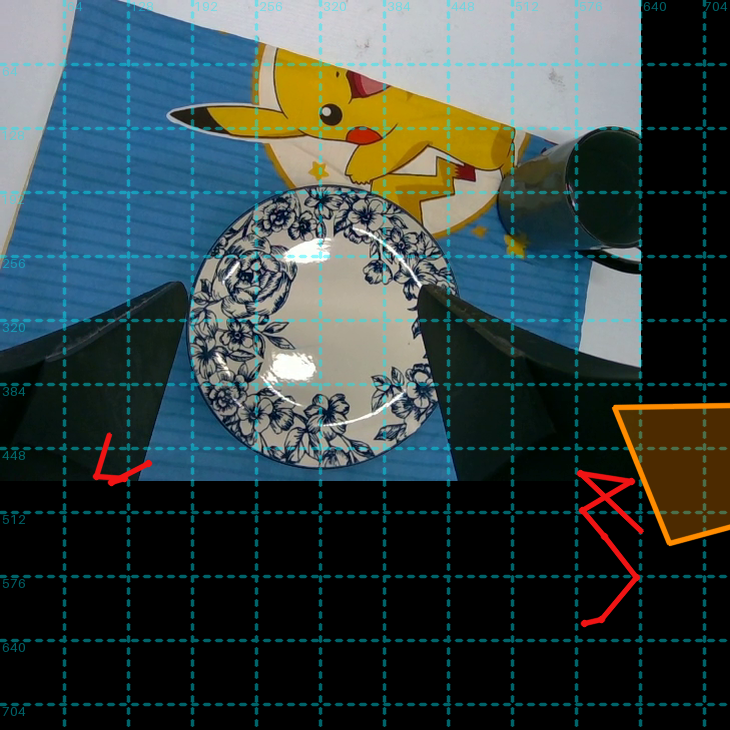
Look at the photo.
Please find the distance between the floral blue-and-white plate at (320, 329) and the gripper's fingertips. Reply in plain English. Around 170mm to the floral blue-and-white plate at (320, 329).
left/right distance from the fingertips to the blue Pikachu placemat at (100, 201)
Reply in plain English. Looks like 157mm left.
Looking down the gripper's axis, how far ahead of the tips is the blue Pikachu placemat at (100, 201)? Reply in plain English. Roughly 128mm ahead of the tips.
